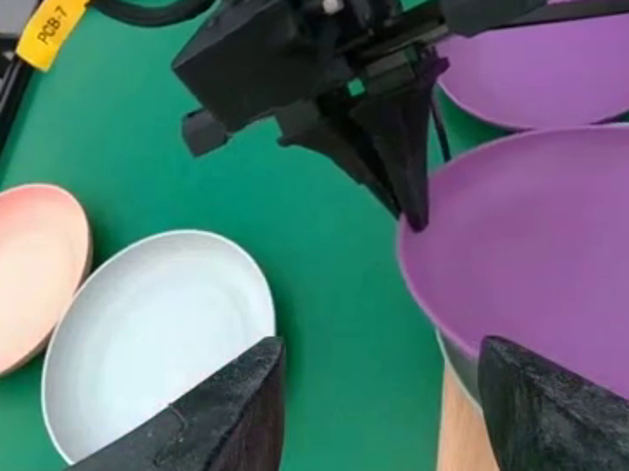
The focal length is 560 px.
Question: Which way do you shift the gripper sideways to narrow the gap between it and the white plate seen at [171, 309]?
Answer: Left.

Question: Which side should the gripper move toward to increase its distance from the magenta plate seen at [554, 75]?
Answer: Left.

